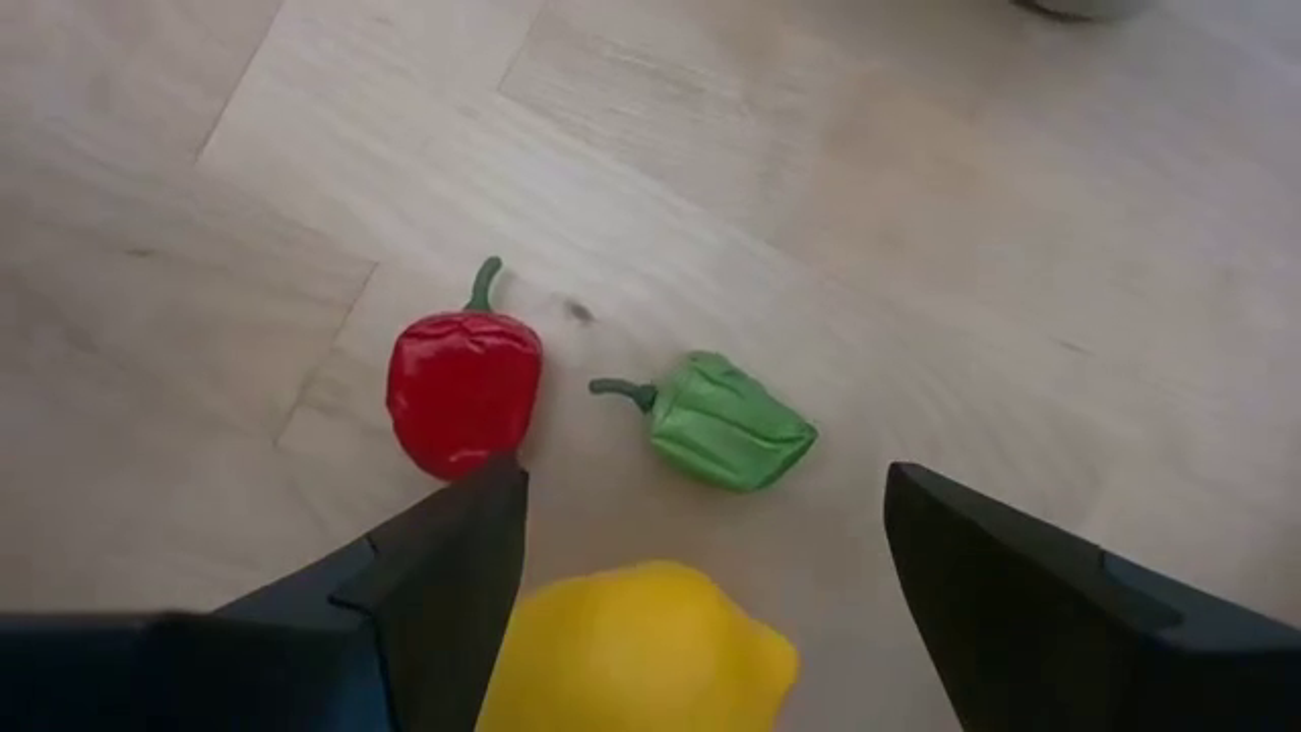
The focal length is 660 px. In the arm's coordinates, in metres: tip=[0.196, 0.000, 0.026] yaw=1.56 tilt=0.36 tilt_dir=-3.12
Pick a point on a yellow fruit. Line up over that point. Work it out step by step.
Yellow fruit: at (635, 651)
Where the gripper would land: (711, 466)
Gap right in the picture ≈ -0.014 m
Gap up in the picture ≈ -0.029 m
Picture right, in the arm's axes = (cos(yaw), sin(yaw)) = (cos(1.56), sin(1.56)) = (0.011, 1.000)
Picture up, in the arm's axes = (-sin(yaw), cos(yaw)) = (-1.000, 0.011)
Move = gap right * picture right + gap up * picture up = -0.014 * (0.011, 1.000) + (-0.029) * (-1.000, 0.011) = (0.029, -0.014) m
Target = tip + move = (0.196, 0.000) + (0.029, -0.014) = (0.225, -0.014) m
Distance to move = sqrt(0.029^2 + (-0.014)^2) = 0.032 m
Lined up to begin with (within 0.02 m)? 0.032 >= 0.02, so no
